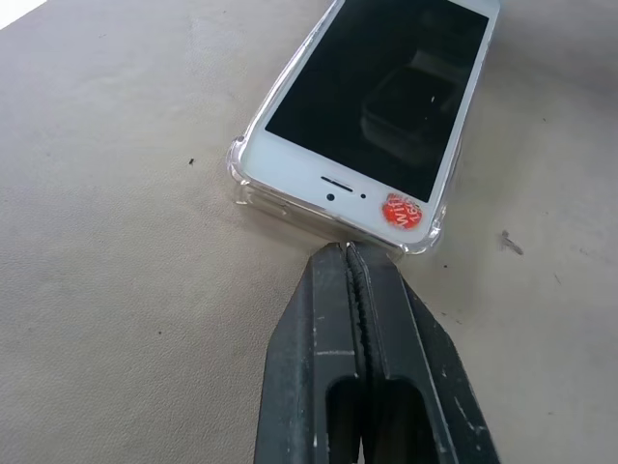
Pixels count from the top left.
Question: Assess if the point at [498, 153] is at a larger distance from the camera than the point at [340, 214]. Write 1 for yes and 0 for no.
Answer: 1

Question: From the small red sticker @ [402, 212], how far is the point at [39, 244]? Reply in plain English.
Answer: Just about 93 millimeters.

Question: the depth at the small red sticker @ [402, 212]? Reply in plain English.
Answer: Depth: 104 millimeters.

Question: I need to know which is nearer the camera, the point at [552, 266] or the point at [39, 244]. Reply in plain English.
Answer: The point at [39, 244], I think.

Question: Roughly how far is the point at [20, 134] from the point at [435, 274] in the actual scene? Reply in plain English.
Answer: Looks like 121 millimeters.

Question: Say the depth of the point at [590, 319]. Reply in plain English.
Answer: About 108 millimeters.

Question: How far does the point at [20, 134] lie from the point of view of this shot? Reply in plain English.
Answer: 103 millimeters.

